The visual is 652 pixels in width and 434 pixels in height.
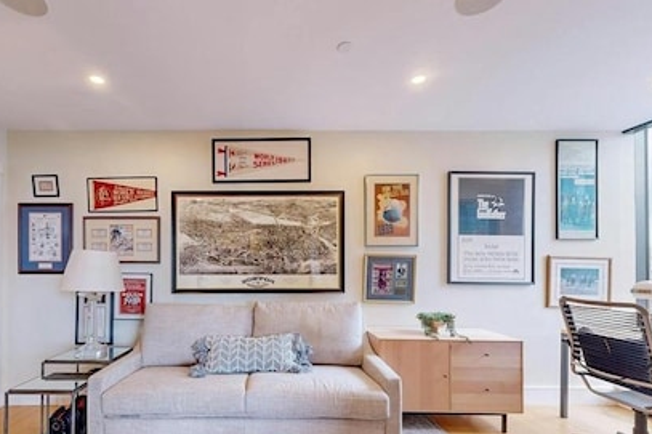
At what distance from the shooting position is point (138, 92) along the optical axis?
7.84 ft

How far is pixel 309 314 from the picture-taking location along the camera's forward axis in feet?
8.93

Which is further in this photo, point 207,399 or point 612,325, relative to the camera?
point 612,325

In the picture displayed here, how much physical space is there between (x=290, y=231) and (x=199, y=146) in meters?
1.11

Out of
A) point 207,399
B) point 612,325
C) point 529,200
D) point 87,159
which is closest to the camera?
point 207,399

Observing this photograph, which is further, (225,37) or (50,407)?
(50,407)

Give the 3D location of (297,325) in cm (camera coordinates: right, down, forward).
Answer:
(-25, 88, 265)

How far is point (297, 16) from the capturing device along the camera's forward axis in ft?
6.09

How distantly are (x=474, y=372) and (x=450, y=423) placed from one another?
1.55 ft

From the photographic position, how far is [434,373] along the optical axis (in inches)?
103

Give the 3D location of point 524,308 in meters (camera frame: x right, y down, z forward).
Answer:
(1.72, 0.86, 3.34)

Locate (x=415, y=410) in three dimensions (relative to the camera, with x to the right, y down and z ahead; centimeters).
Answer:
(64, 147, 256)

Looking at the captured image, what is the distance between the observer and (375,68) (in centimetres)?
237

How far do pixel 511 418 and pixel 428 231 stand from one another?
1.66 metres

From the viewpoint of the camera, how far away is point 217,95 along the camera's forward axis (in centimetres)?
253

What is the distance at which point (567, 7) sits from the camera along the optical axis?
6.56ft

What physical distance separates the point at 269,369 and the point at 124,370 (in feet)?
3.26

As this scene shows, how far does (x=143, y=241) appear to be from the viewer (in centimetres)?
287

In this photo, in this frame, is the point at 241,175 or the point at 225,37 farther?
the point at 241,175

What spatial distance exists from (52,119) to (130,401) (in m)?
2.39

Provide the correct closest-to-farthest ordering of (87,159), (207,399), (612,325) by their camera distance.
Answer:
(207,399) → (612,325) → (87,159)

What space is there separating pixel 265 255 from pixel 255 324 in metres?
0.63

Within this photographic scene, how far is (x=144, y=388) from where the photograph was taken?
186 cm
